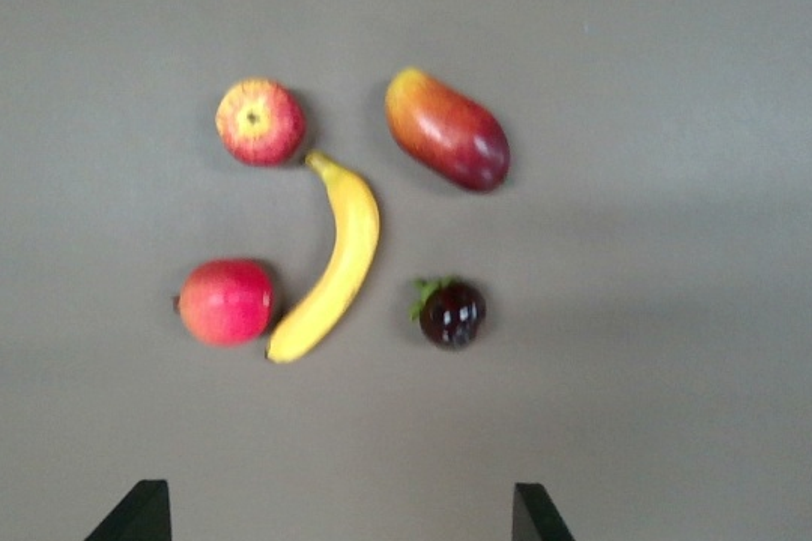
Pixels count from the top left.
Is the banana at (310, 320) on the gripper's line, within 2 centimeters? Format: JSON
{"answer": false}
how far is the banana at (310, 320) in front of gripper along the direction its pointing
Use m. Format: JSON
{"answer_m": 0.352}
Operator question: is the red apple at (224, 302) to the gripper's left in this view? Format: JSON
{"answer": true}
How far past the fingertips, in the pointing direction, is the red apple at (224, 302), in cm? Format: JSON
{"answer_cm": 32.4}
